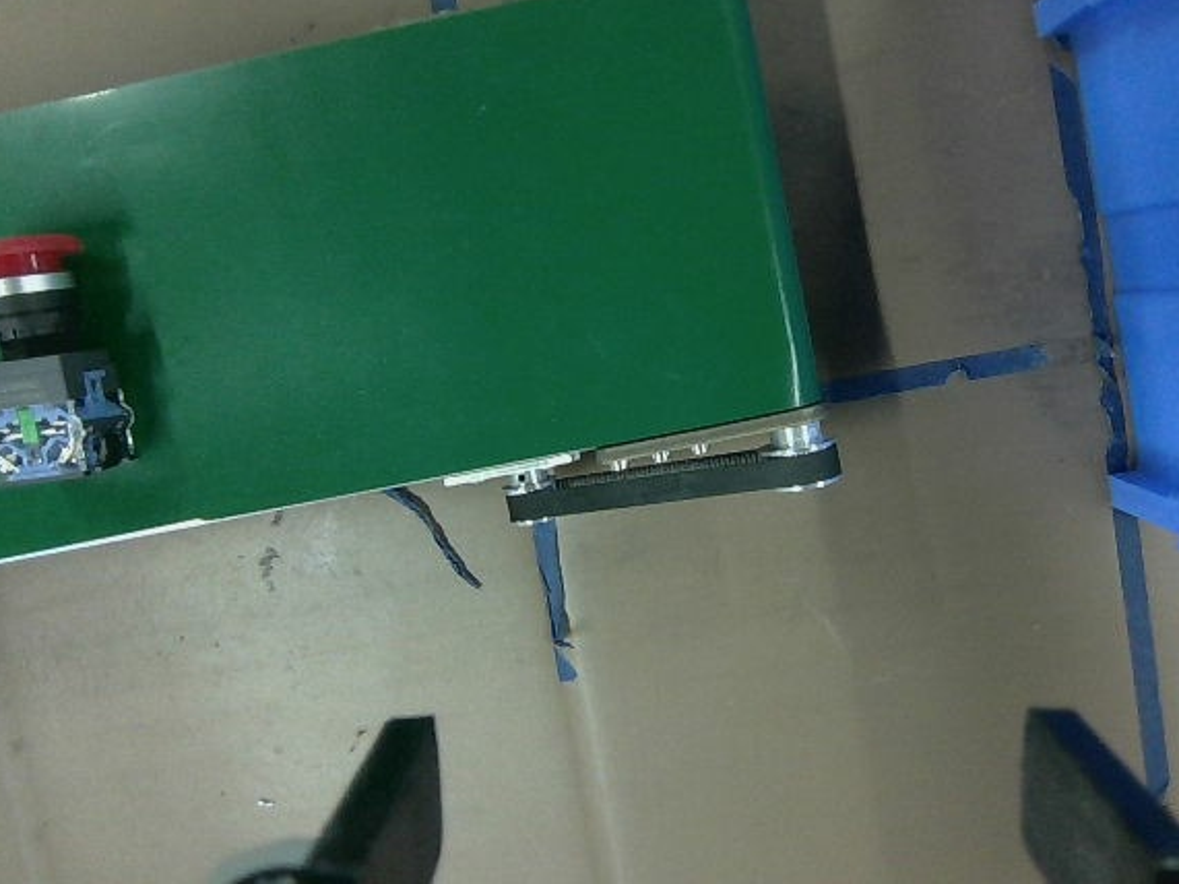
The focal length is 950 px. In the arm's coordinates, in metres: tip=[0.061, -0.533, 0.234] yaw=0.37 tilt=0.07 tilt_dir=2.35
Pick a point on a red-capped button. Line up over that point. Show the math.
Red-capped button: pixel (19, 255)
Where the gripper would land: (702, 511)
Gap right in the image ~ -0.220 m
Gap up in the image ~ 0.101 m
Image right, in the arm's axes = (cos(yaw), sin(yaw)) = (cos(0.37), sin(0.37)) = (0.932, 0.362)
Image up, in the arm's axes = (-sin(yaw), cos(yaw)) = (-0.362, 0.932)
Move = gap right * image right + gap up * image up = -0.220 * (0.932, 0.362) + 0.101 * (-0.362, 0.932) = (-0.242, 0.014) m
New position = tip + move = (0.061, -0.533) + (-0.242, 0.014) = (-0.181, -0.519) m
Length of the move = sqrt((-0.242)**2 + 0.014**2) = 0.242 m
Already lined up (within 0.02 m)? 0.242 >= 0.02, so no
